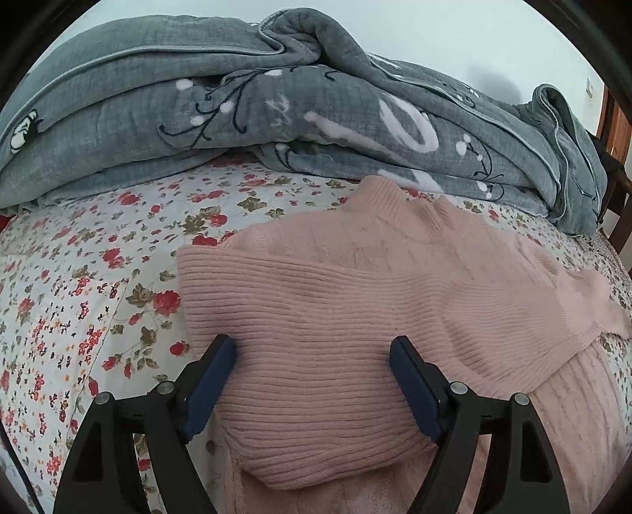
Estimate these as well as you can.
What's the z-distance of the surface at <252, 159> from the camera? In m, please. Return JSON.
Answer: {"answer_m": 0.300}
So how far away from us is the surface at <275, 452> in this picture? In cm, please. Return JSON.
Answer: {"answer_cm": 7.8}
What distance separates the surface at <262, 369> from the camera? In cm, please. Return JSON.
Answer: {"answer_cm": 10.4}
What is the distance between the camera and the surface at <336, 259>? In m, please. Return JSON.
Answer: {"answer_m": 0.165}
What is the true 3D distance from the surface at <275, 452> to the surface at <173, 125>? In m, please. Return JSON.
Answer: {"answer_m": 0.290}
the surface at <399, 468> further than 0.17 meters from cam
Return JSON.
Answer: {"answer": false}
